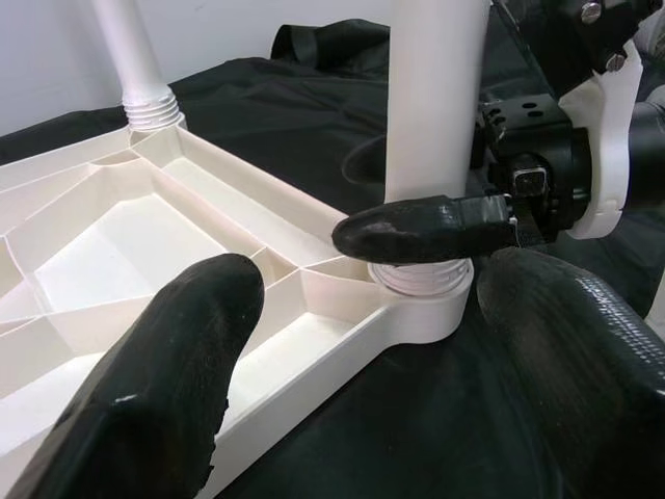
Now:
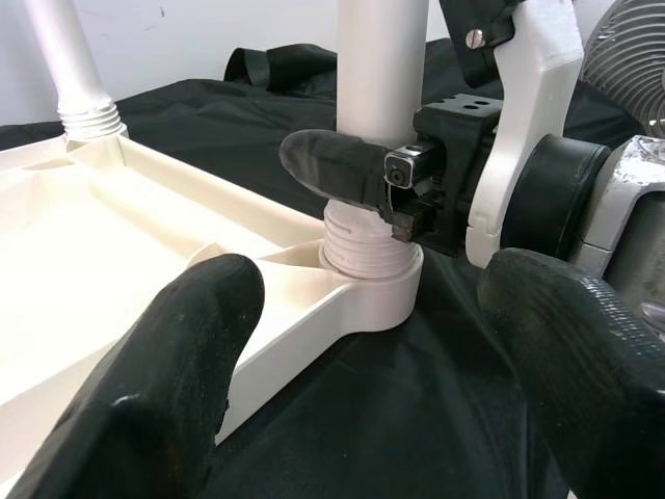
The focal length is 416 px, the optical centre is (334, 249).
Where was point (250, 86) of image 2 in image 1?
[298, 65]
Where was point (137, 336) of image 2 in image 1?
on the gripper
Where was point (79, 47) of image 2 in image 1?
[139, 41]
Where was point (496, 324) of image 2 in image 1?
on the gripper
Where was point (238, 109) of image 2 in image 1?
[287, 91]
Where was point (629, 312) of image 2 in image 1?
on the gripper
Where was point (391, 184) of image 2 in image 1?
moved
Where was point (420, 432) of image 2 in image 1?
[461, 431]
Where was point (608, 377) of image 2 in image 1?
on the gripper
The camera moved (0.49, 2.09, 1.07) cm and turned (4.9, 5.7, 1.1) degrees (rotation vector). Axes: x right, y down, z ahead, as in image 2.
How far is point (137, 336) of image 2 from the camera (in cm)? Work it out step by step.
Same point in image 1: it moves with the camera, so can't triangulate
Depth ≈ 6.2 cm
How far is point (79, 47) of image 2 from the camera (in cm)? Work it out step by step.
Same point in image 1: (139, 41)
Lens distortion: small
Without the rotation = (139, 41) rotated by (-4.9, -5.7, -1.1) degrees = (91, 78)
Shift in y = 78 - 47 = 31 px
Pixels from centre = 78 - 249 = -171 px
Depth = (focal length · move down - pixels from centre · move ahead) / shift = (416 · 2.09 - (-171) · 1.07) / 31 = (869.44 - (-182.97)) / 31 = 1052.41 / 31 = 33.9 cm
